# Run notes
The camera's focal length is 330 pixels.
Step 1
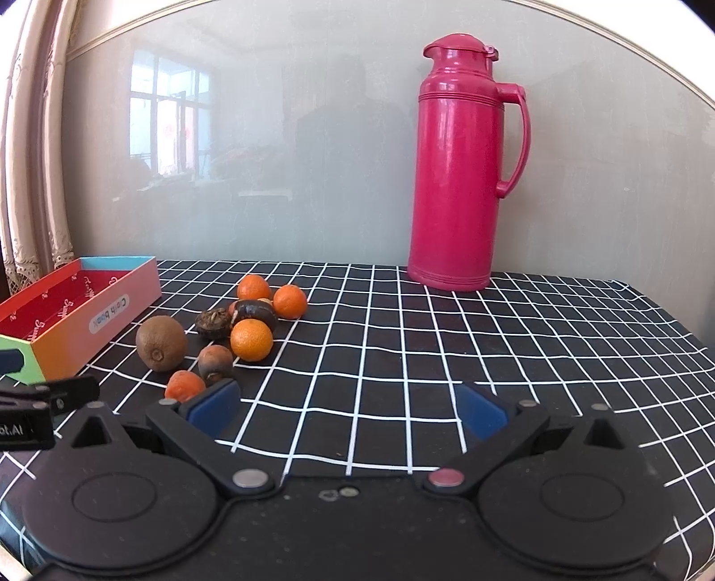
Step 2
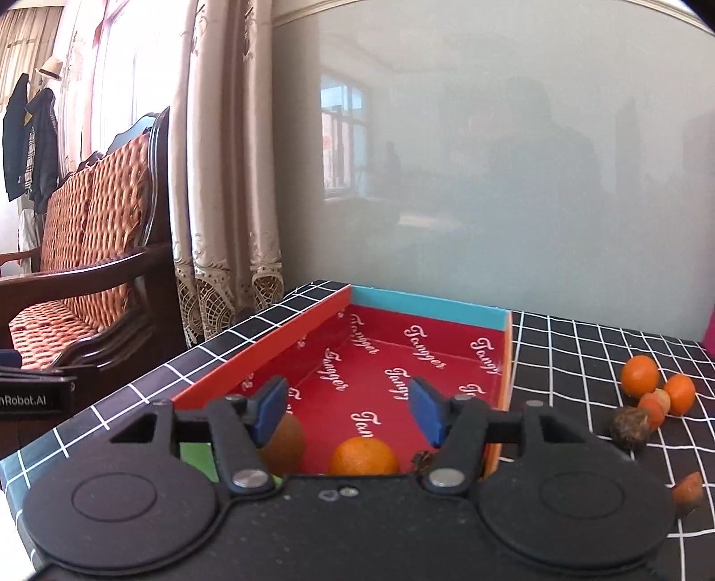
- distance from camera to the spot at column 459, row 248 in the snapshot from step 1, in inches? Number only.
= 17.7
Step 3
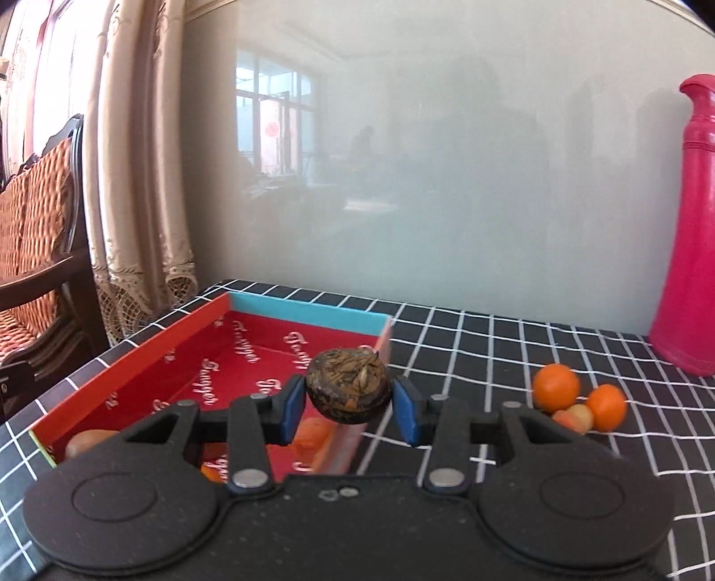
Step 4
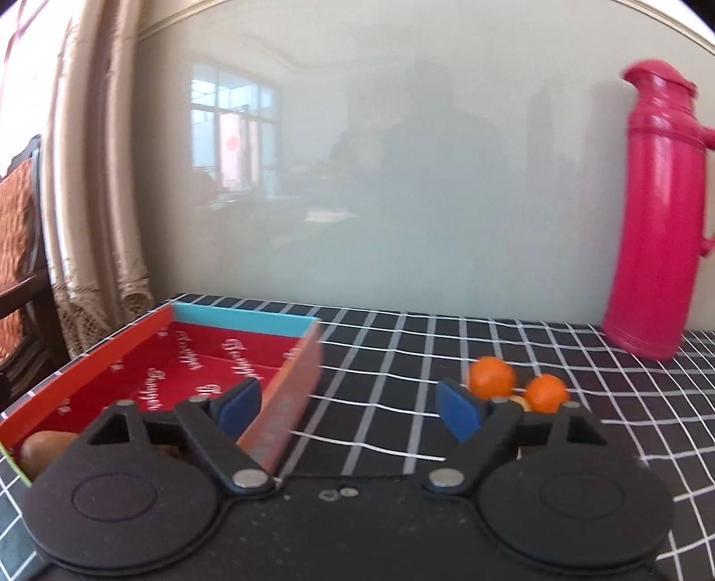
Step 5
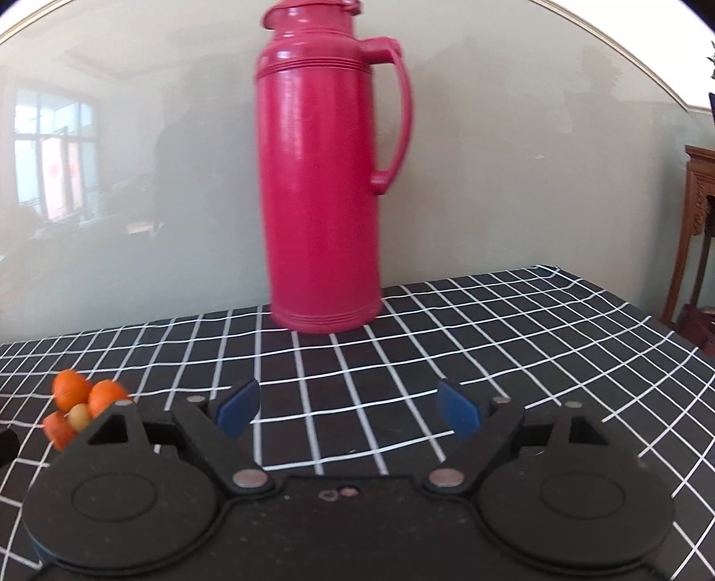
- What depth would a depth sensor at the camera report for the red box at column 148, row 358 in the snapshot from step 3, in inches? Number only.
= 9.0
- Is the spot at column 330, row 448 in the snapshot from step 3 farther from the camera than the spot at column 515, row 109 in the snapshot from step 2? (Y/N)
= N
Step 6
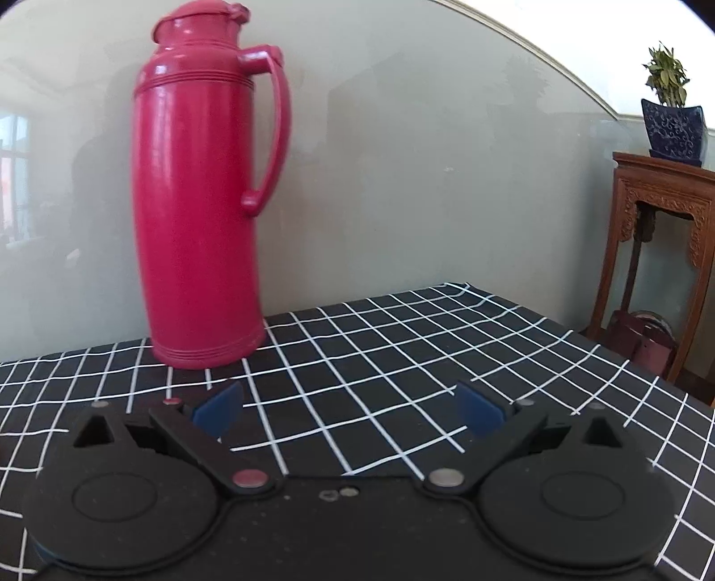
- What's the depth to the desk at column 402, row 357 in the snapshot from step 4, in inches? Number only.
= 13.3
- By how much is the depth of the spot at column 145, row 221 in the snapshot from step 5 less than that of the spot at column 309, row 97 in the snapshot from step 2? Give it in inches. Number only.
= 6.1
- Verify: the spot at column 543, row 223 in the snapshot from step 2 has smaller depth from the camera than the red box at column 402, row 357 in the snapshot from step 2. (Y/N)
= N
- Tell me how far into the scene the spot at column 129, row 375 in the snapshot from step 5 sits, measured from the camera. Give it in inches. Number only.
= 11.0
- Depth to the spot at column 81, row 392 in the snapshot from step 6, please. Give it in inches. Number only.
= 9.4
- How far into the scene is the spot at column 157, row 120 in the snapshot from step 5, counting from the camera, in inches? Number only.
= 13.0
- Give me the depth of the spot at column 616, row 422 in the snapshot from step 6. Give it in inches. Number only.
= 2.5
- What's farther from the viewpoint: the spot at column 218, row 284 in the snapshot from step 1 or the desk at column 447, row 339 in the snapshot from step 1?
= spot at column 218, row 284 in the snapshot from step 1
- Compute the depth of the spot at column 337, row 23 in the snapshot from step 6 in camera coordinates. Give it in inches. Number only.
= 13.9
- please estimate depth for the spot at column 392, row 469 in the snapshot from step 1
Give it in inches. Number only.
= 7.6
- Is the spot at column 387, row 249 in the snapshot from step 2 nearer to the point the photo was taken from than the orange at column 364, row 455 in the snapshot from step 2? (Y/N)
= N
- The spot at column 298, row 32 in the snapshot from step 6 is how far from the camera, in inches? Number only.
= 13.4
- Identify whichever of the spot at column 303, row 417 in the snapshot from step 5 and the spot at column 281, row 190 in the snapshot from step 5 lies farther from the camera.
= spot at column 281, row 190 in the snapshot from step 5
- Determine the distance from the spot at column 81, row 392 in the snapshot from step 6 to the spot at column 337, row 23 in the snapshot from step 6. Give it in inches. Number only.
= 22.2
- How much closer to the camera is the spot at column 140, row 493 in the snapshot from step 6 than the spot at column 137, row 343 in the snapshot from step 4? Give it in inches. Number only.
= 8.8
